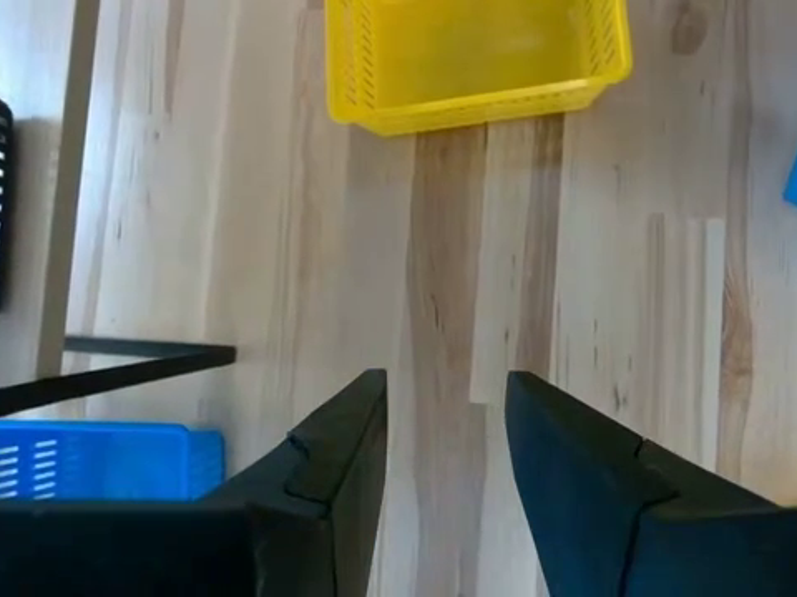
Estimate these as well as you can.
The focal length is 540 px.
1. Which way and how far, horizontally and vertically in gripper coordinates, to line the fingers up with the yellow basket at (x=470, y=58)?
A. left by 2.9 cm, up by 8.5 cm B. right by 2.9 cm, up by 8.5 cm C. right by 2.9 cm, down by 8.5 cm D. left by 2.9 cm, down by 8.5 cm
B.
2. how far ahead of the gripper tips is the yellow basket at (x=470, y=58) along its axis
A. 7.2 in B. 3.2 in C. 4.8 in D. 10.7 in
D.
